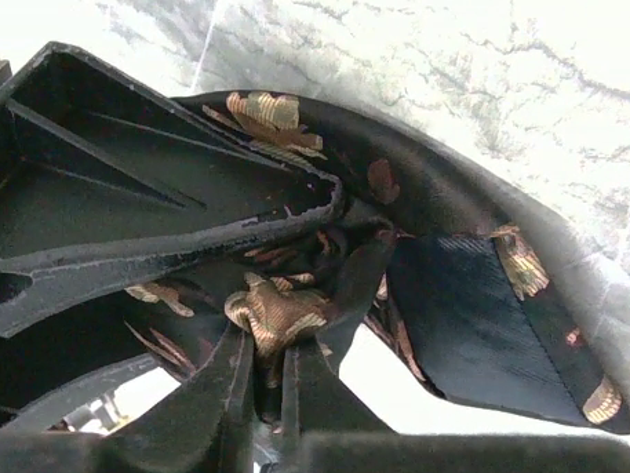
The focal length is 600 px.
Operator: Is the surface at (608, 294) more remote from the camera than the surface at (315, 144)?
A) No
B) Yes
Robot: A
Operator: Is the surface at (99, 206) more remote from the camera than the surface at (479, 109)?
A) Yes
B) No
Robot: A
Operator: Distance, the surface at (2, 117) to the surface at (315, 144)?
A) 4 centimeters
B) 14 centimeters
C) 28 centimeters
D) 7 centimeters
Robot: D
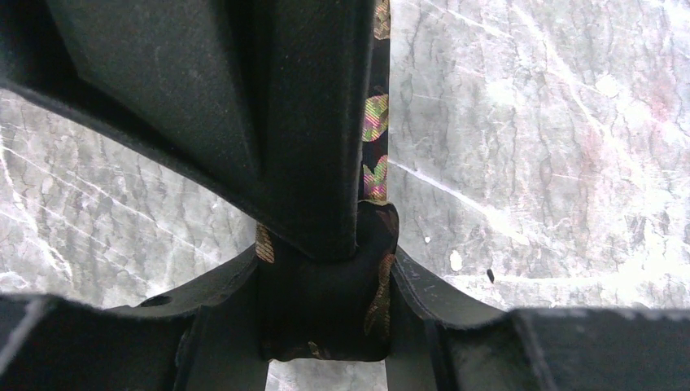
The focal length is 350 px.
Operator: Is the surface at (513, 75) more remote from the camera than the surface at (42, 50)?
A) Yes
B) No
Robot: A
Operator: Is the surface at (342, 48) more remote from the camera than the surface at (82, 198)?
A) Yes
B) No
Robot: B
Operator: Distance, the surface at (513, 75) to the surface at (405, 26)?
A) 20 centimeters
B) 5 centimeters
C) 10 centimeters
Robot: B
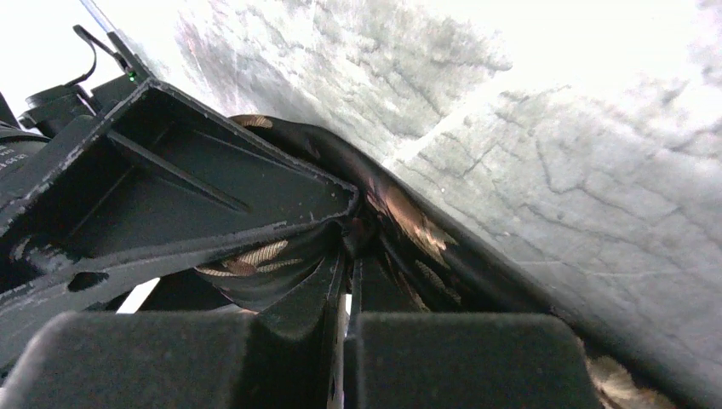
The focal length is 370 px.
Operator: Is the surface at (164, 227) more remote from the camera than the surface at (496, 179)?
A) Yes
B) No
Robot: A
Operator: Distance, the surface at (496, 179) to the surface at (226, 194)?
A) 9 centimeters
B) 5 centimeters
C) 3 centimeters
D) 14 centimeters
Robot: A
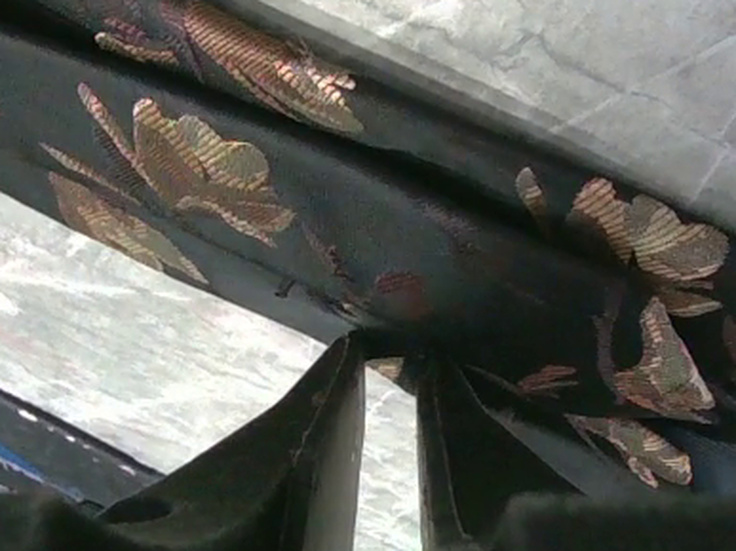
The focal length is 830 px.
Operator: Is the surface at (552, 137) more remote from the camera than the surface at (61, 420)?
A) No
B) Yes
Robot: A
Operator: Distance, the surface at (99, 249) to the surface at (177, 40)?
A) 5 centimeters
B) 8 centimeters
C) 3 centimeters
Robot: B
